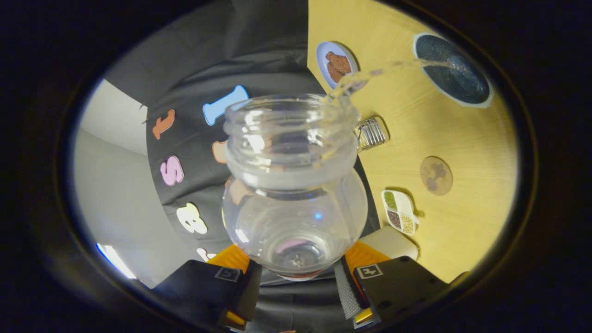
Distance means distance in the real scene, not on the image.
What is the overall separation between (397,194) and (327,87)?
18.94 inches

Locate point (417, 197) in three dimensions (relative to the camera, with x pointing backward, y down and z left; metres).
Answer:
(-0.275, 0.067, -0.277)

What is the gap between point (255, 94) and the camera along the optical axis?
0.67 meters

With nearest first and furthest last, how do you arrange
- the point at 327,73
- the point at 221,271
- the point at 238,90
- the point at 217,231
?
the point at 221,271, the point at 327,73, the point at 238,90, the point at 217,231

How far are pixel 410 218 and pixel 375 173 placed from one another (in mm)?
213

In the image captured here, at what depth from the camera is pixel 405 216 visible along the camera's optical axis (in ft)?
1.00

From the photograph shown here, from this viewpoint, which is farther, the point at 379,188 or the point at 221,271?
the point at 379,188

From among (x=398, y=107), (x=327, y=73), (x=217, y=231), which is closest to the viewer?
(x=398, y=107)

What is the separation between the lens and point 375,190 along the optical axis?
1.616 ft

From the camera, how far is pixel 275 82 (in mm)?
651

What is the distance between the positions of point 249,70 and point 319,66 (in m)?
0.53

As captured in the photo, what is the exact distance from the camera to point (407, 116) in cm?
21.9

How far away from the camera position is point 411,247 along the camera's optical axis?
0.899 feet

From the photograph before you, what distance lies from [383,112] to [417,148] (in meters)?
0.13

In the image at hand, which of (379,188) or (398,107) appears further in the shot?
(379,188)

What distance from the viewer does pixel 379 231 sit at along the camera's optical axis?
0.41 metres

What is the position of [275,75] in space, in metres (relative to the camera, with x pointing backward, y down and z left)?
(-0.643, -0.592, 0.130)

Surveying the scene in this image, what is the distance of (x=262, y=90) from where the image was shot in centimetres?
66.7

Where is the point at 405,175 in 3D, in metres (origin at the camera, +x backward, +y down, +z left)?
(-0.305, 0.008, -0.256)

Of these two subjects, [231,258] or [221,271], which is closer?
[221,271]

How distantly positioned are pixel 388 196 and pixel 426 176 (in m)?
0.16

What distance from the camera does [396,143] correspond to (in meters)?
0.30

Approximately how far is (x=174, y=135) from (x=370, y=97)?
3.572 feet
